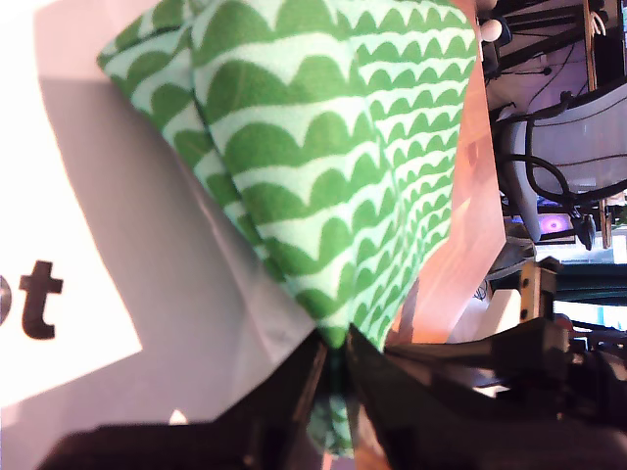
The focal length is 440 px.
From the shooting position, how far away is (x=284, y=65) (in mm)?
103

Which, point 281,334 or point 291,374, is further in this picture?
point 281,334

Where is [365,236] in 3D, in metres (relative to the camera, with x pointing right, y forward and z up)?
(0.016, 0.158, 0.001)

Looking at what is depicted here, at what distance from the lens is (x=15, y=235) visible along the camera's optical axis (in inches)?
4.21

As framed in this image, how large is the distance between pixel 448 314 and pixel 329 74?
0.291 meters

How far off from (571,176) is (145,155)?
216.8 cm

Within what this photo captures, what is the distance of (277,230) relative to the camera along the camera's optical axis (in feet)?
0.368

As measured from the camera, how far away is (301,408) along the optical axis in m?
0.085

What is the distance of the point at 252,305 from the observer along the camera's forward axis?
0.173 m

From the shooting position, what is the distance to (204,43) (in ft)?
0.330

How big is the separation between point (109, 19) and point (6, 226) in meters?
0.068

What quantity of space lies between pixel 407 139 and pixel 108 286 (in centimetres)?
14.2

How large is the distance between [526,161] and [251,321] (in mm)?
1969

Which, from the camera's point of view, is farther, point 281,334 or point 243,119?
point 281,334

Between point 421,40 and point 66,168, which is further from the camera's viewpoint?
point 421,40

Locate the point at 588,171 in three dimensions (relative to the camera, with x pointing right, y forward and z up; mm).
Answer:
(1155, 1919, 296)

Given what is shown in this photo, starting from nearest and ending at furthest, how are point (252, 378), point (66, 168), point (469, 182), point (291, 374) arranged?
point (291, 374), point (66, 168), point (252, 378), point (469, 182)

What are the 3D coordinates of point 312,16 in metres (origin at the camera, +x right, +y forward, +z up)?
(-0.002, 0.108, 0.054)

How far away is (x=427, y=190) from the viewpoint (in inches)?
9.32

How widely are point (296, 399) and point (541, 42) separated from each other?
3.169 meters

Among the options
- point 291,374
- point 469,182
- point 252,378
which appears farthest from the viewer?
point 469,182

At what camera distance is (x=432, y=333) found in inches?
13.00

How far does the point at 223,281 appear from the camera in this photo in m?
0.161
